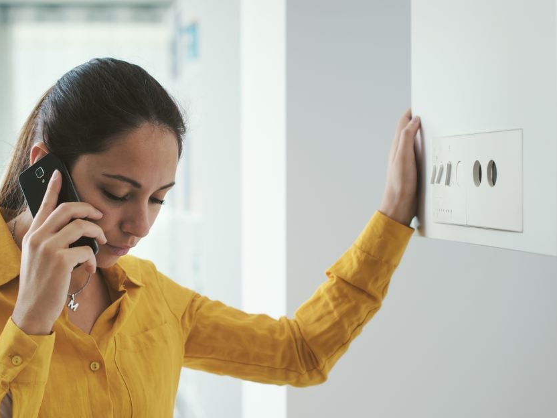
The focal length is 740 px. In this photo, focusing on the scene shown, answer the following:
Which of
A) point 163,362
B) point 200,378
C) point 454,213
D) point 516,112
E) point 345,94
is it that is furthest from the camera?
point 200,378

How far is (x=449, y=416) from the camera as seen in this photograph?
1.39m

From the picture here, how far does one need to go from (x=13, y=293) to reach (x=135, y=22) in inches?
126

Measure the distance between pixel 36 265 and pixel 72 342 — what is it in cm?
20

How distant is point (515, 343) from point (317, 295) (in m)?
0.48

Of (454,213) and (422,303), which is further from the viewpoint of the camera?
(422,303)

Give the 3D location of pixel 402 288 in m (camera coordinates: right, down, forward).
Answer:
(0.23, 0.15, 1.39)

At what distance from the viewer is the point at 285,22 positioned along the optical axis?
52.6 inches

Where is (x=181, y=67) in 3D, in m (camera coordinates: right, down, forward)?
(-0.43, -0.63, 3.33)

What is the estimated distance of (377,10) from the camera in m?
1.36

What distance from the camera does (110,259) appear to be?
0.95 m

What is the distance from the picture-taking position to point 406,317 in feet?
4.56

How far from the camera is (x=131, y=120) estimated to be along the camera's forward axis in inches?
36.3

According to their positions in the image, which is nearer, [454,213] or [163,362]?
[454,213]

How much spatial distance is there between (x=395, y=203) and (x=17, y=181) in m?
0.51

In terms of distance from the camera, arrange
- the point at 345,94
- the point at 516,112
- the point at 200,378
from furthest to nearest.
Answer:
the point at 200,378 > the point at 345,94 > the point at 516,112

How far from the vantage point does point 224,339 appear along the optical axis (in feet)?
3.71

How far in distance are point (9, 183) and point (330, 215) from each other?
58 cm

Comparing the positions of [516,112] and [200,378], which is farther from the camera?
[200,378]

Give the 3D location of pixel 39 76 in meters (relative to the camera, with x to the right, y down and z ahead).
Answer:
(-1.25, -0.69, 3.89)

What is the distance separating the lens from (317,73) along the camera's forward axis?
1.35m

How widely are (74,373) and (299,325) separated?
13.4 inches

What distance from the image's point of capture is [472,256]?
1383mm
